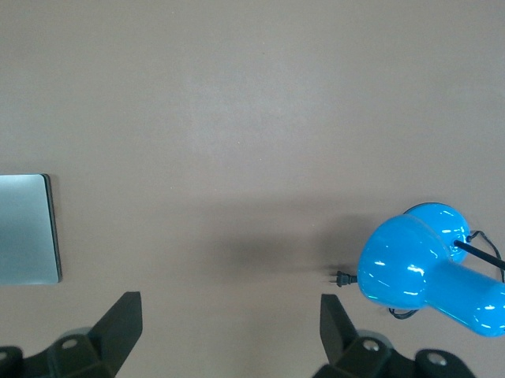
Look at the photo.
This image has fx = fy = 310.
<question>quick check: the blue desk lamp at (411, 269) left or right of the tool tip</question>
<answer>right</answer>
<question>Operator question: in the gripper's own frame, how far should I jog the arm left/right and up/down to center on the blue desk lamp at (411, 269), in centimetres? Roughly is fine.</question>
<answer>18 centimetres to the right / 4 centimetres down</answer>
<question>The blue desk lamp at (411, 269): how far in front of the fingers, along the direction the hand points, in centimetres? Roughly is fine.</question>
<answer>16 centimetres</answer>
